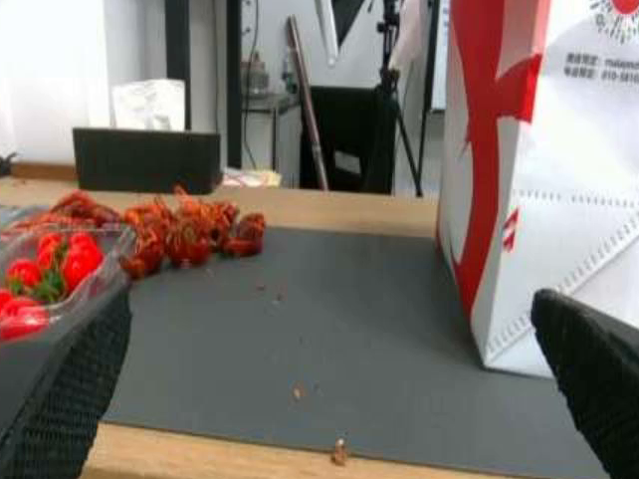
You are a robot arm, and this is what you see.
If I'm looking through this camera, how far away is the surface at (412, 306)?
[A] 7.0in [B] 27.7in [C] 17.5in [D] 11.0in
[C]
which is nearer, the takeout bag at (606, 138) or the surface at (94, 65)
[A] the takeout bag at (606, 138) [B] the surface at (94, 65)
[A]
please estimate depth for the surface at (459, 400)
[A] 12.4in [B] 20.6in
[A]
Tell me how far into the scene the surface at (58, 191) sits, measured from the camera.
[A] 232.9in [B] 119.1in [C] 31.2in [D] 60.9in
[C]
What distance separates the surface at (108, 274) from the camera?
[A] 3.6in [B] 35.7in [C] 7.7in [D] 16.6in
[D]
